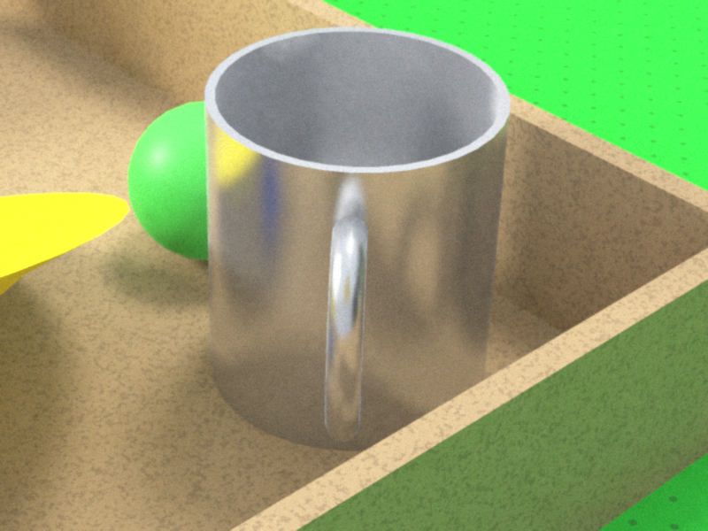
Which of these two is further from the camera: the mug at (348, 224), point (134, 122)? point (134, 122)
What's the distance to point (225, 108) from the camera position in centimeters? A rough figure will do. around 51 centimeters
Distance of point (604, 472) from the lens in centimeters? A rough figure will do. around 47 centimeters
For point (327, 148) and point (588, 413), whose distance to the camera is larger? point (327, 148)
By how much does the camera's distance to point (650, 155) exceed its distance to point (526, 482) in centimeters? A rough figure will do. around 23 centimeters
